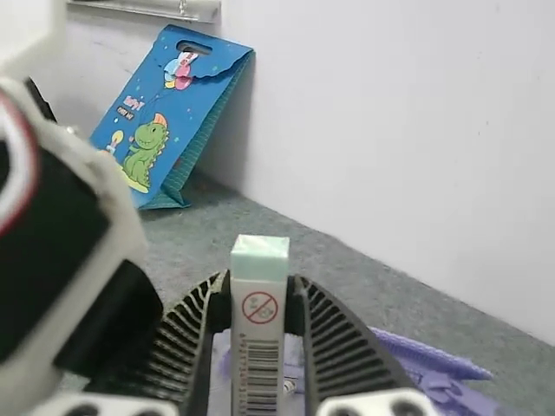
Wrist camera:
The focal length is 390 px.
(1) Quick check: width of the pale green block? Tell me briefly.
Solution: Best guess: 1.7 cm.
